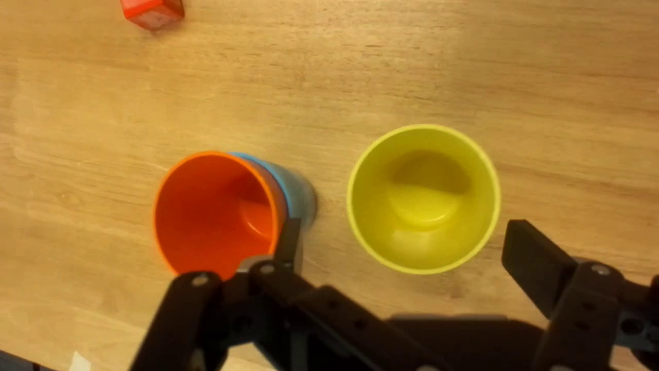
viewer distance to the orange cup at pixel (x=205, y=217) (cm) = 25
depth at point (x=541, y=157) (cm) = 26
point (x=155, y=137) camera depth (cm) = 33
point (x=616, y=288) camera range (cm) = 11
